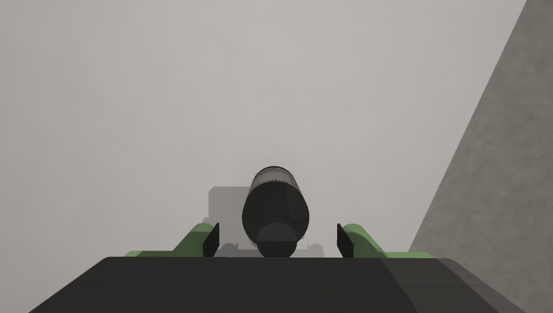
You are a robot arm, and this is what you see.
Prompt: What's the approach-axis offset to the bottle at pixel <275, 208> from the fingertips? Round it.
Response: 0.08 m

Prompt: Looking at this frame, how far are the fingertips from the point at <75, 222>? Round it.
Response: 0.37 m

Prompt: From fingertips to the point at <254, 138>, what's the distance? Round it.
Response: 0.24 m

